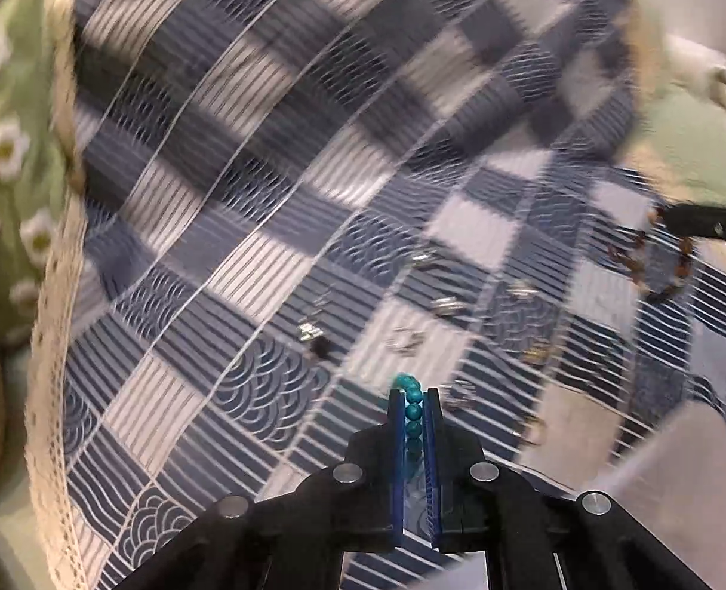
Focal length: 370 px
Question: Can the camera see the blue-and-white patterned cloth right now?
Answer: yes

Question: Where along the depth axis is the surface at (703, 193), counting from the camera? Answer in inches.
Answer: 12.4 inches

